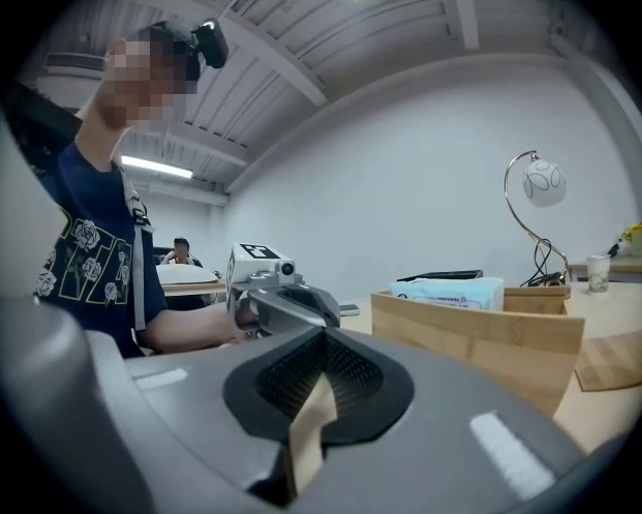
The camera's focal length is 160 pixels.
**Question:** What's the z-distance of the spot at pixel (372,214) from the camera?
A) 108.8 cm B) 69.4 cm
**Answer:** A) 108.8 cm

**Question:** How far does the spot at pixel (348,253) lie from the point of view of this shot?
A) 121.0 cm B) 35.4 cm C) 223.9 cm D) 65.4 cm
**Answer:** A) 121.0 cm

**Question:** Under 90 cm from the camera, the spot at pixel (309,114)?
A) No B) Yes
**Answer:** A) No

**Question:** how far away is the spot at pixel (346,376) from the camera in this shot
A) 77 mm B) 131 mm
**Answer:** A) 77 mm

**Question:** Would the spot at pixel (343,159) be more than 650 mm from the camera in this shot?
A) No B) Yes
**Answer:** B) Yes

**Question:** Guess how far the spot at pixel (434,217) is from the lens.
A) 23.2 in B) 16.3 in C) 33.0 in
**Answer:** C) 33.0 in

